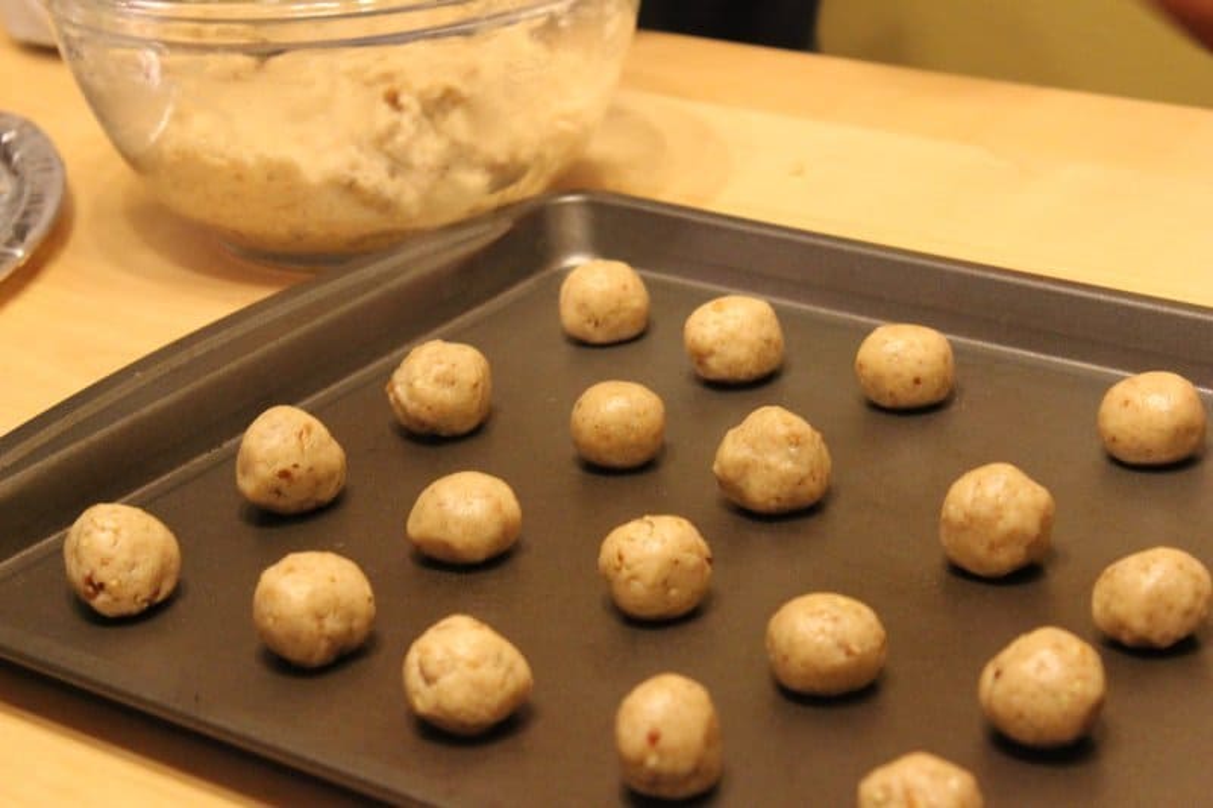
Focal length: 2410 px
For a two-finger grasp, how wide is the round dough ball at pixel [1043, 688]? Tell me briefly. -> The round dough ball at pixel [1043, 688] has a width of 3.1 cm.
